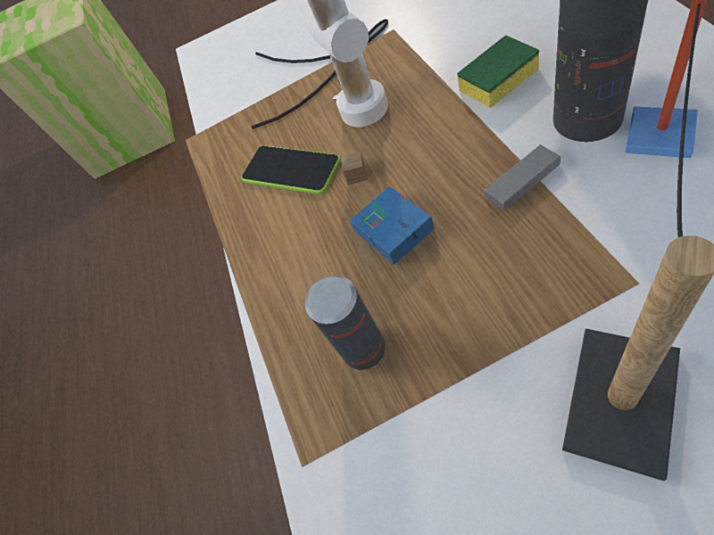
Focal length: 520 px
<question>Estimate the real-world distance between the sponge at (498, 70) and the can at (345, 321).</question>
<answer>In the real scene, the sponge at (498, 70) and the can at (345, 321) are separated by 46.8 centimeters, point to point.</answer>
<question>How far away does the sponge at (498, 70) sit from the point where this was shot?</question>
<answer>The distance between the lens and the sponge at (498, 70) is 74.6 centimeters.</answer>
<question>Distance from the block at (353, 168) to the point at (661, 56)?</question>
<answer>The actual distance between the point at (661, 56) and the block at (353, 168) is close to 45.6 centimeters.</answer>
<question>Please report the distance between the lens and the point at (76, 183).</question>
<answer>The camera is separated from the point at (76, 183) by 217.0 centimeters.</answer>
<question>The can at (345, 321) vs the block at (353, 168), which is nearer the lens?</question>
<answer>In the comparison between the can at (345, 321) and the block at (353, 168), the closer to the camera is the can.</answer>
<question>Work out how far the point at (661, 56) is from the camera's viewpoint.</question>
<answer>The depth of the point at (661, 56) is 72.3 centimeters.</answer>
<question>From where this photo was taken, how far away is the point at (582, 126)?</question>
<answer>The camera is separated from the point at (582, 126) by 66.2 centimeters.</answer>
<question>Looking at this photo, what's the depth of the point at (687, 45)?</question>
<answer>The image puts the point at (687, 45) at a depth of 54.3 centimeters.</answer>
